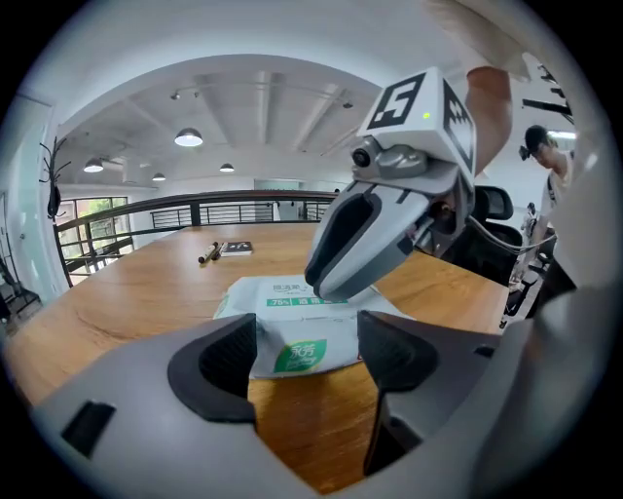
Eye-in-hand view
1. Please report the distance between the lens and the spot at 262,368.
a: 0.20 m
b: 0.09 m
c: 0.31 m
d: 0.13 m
b: 0.09 m
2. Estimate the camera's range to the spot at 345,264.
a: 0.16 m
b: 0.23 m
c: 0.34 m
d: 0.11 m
d: 0.11 m
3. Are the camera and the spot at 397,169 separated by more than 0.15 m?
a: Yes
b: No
b: No
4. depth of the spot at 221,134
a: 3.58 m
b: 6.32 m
a: 3.58 m
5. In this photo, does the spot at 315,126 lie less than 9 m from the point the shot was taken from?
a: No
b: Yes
b: Yes
